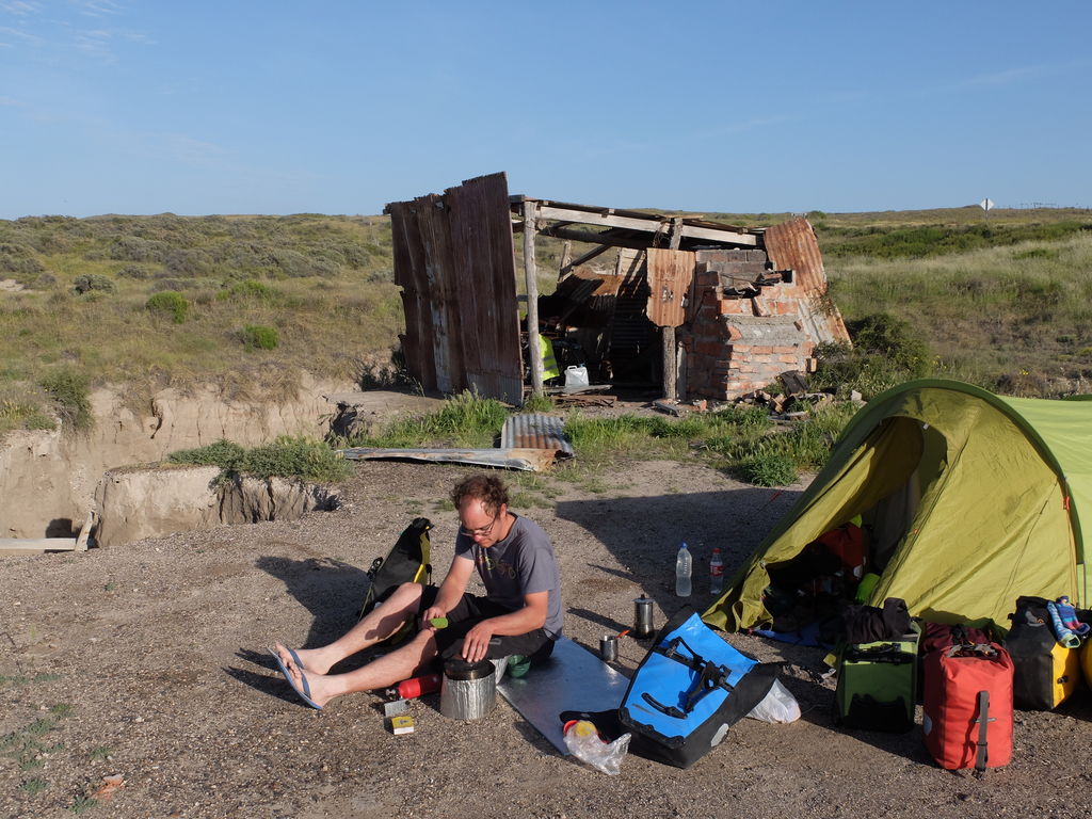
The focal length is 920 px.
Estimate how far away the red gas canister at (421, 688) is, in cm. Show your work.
Opposite edges: (395, 692), (440, 682)
Real span parallel to the image plane ≈ 23.1 cm
Span in pixels = √((440 − 395)² + (692 − 682)²) = 46 px
Distance = focal length × real span / span in pixels = 920 × 23.1 / 46 = 462.0 cm
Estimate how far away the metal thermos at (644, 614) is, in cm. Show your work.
Opposite edges: (645, 594), (642, 639)
Real span parallel to the image plane ≈ 27.2 cm
Span in pixels = √((645 − 642)² + (639 − 594)²) = 45 px
Distance = focal length × real span / span in pixels = 920 × 27.2 / 45 = 556.1 cm
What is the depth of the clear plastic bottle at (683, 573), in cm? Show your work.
Opposite edges: (684, 542), (684, 598)
Real span parallel to the image plane ≈ 37.2 cm
Span in pixels = 598 − 542 = 56 px
Distance = focal length × real span / span in pixels = 920 × 37.2 / 56 = 611.1 cm
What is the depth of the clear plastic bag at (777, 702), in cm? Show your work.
Opposite edges: (779, 681), (750, 718)
Real span parallel to the image plane ≈ 22.4 cm
Span in pixels = √((779 − 750)² + (718 − 681)²) = 47 px
Distance = focal length × real span / span in pixels = 920 × 22.4 / 47 = 438.5 cm
